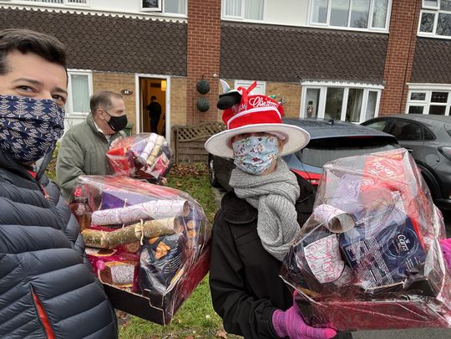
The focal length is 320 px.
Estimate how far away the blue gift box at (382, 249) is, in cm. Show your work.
Endpoints: (347, 265), (417, 231)
True size ≈ 23.9 cm
Size in the image = √((417 - 347)² + (265 - 231)²) = 78 px
Distance = focal length · true size / size in the image = 320 · 23.9 / 78 = 98.1 cm
